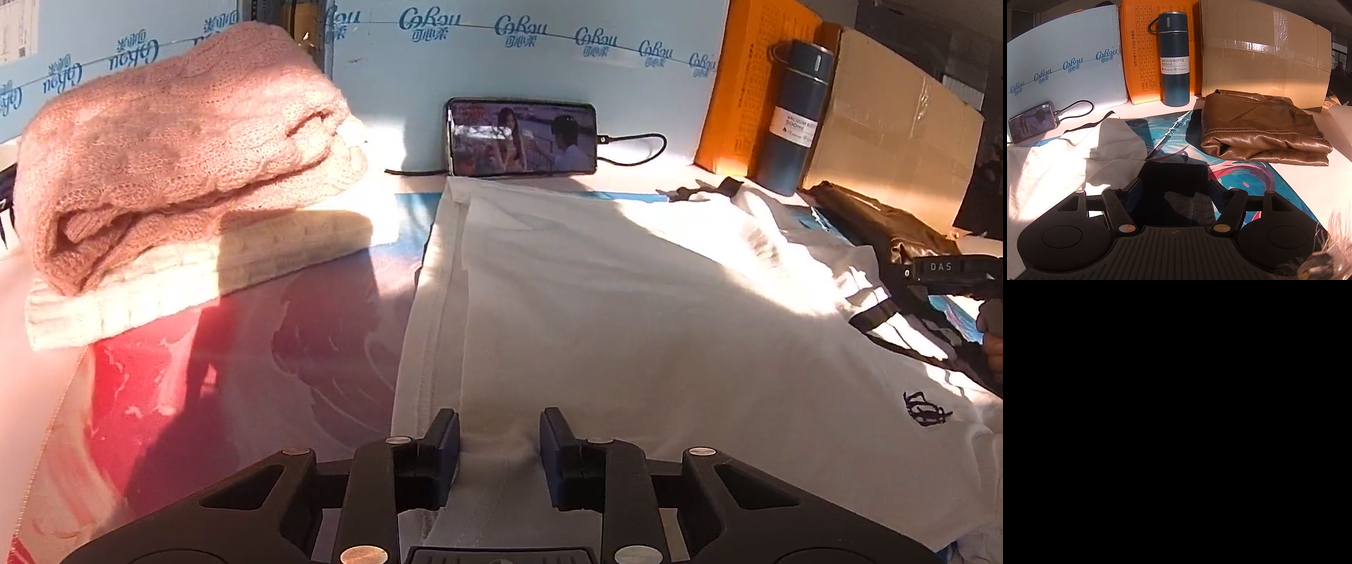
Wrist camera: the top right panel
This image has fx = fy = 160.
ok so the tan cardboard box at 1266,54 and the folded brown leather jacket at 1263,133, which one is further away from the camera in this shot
the tan cardboard box
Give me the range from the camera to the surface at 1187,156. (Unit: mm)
around 225 millimeters
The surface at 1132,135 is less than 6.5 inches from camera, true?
no
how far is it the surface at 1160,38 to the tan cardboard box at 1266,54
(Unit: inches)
around 10.4 inches
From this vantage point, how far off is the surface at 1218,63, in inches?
around 13.9 inches
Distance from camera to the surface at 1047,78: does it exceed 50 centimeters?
no
